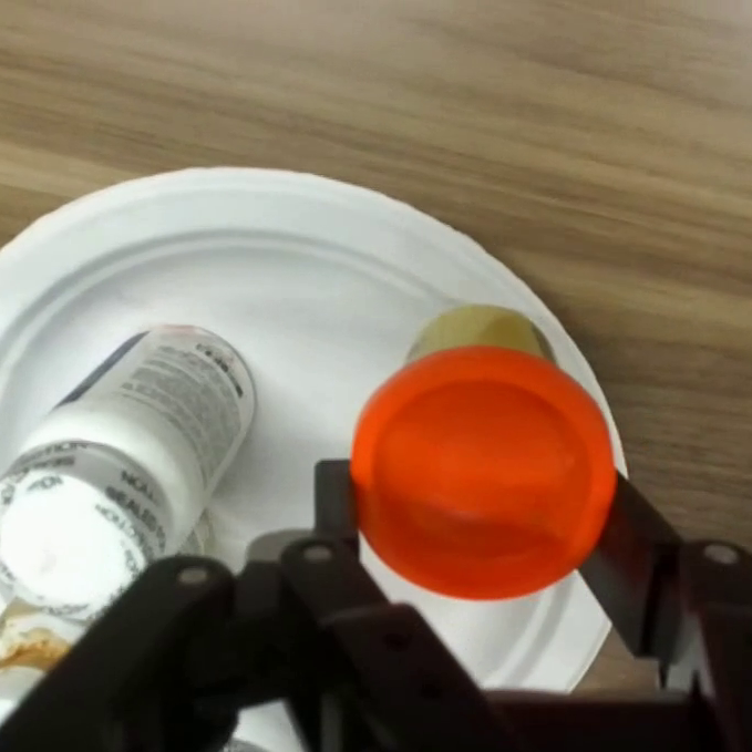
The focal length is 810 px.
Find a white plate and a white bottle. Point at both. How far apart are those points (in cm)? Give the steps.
White plate: at (279, 258), depth ~ 22.3 cm
White bottle: at (92, 507), depth ~ 17.3 cm
Offset in the image plane ~ 7.2 cm
Depth offset = 22.3 - 17.3 = 5.0 cm
Distance = sqrt(offset in the image plane**2 + depth offset**2) = sqrt(7.2**2 + 5.0**2) = 8.8 cm
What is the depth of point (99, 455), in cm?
17.7
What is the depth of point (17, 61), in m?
0.225
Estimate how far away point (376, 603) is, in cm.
11.2
